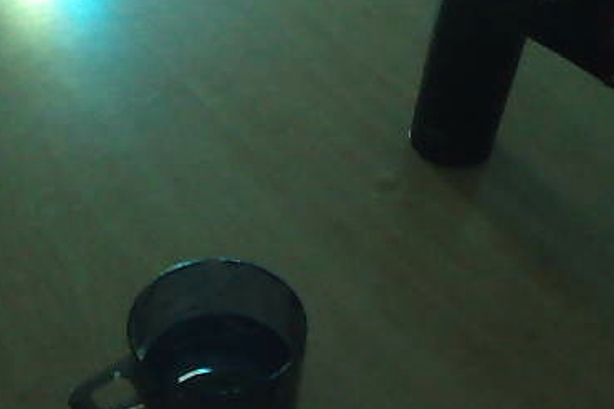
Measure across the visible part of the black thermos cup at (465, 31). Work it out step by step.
True size ≈ 6.0 cm
Endpoints: (433, 25), (524, 44)
Size in pixels = √((524 - 433)² + (44 - 25)²) = 93 px
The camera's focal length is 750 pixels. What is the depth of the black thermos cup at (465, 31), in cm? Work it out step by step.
Distance from the camera = focal length × true size / size in pixels = 750 × 6.0 / 93 = 48.4 cm
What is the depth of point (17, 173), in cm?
50.2
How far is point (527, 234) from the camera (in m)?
0.515
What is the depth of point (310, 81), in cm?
60.2
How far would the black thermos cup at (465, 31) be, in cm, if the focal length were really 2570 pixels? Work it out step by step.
Distance from the camera = focal length × true size / size in pixels = 2570 × 6.0 / 93 = 165.8 cm
